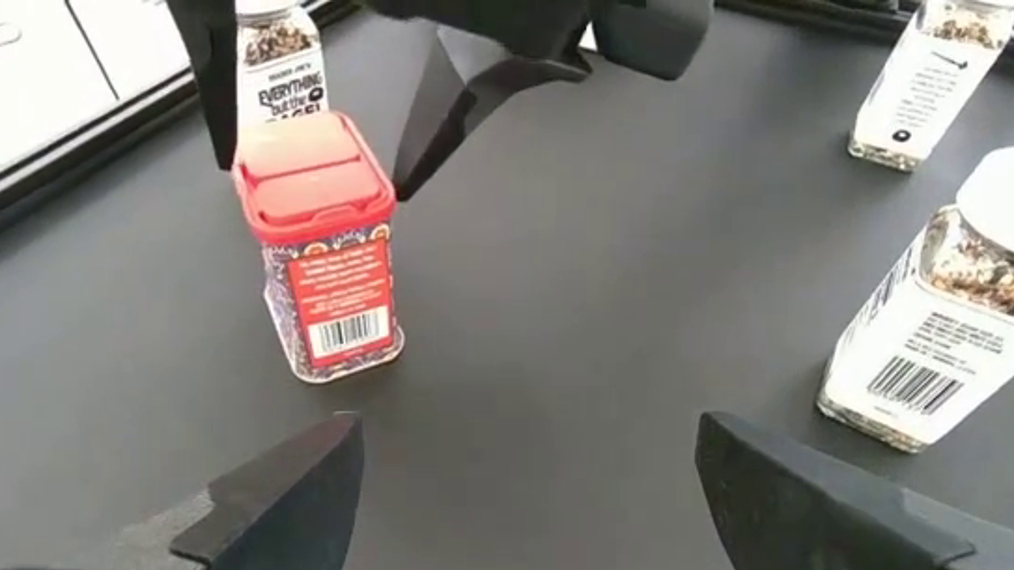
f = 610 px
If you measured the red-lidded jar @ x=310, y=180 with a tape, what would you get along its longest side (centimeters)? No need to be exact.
10
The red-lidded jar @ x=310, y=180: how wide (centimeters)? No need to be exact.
4
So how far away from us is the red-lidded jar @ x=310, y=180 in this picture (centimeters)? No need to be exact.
19
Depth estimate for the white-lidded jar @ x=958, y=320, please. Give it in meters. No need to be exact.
0.19
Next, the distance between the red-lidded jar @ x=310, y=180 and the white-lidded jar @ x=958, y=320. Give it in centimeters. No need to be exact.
21
